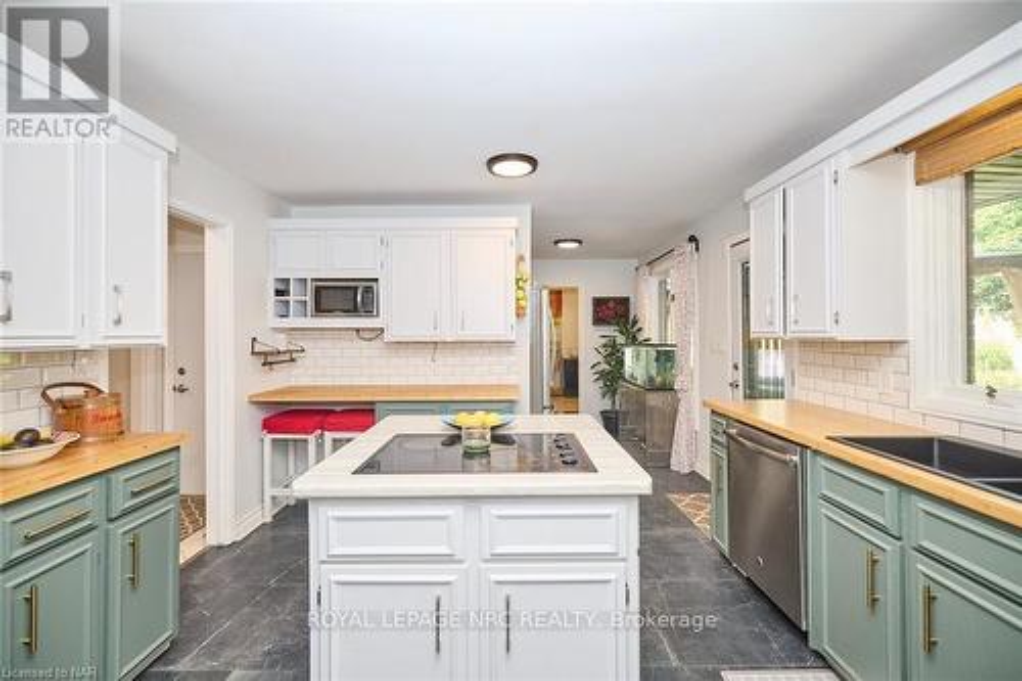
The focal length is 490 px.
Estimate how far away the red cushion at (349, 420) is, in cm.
362.5
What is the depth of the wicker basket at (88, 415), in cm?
203.1
